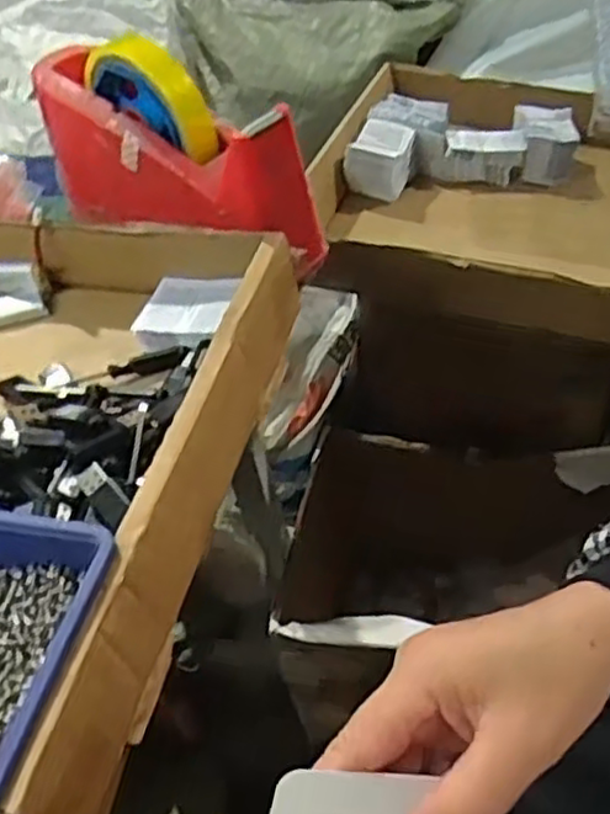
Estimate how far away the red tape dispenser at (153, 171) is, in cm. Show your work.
Edges: (35, 65), (321, 264)
Physical size ~ 22.0 cm
Size in pixels = sqrt((321 - 35)**2 + (264 - 65)**2) = 348 px
Focal length ~ 790 px
Depth = focal length * physical size / size in pixels = 790 * 22.0 / 348 = 49.9 cm
